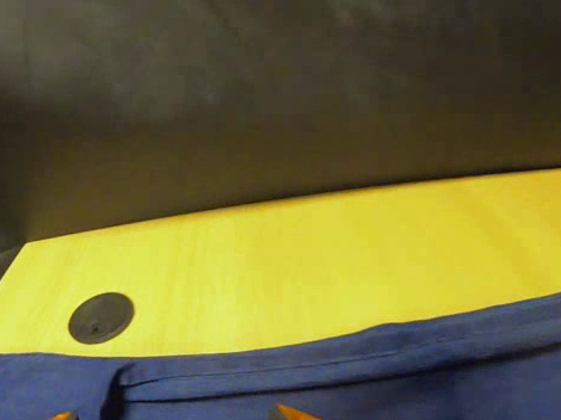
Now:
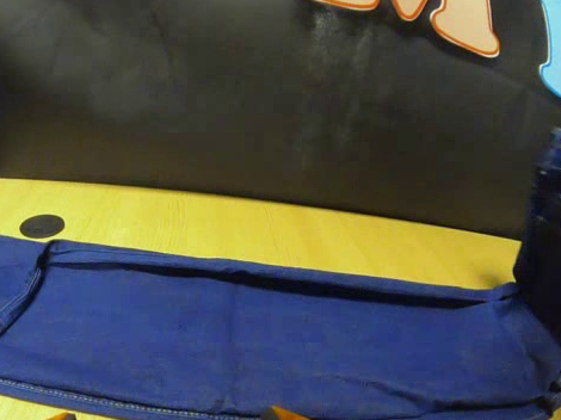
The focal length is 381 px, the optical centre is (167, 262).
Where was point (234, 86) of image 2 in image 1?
[325, 24]
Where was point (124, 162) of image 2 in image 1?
[197, 180]
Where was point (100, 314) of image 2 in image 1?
out of view
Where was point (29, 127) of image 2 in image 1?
[38, 164]
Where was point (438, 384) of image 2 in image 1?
out of view
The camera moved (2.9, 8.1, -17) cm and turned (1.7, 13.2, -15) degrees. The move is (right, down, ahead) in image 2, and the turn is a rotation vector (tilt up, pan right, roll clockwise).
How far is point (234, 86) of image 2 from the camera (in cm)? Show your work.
Match in image 1: (325, 24)
Lens distortion: too large to triangulate
Depth by eye: about 41.0 cm
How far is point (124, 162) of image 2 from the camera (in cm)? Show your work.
Match in image 1: (197, 180)
Lens distortion: too large to triangulate
Depth by eye: about 49.6 cm
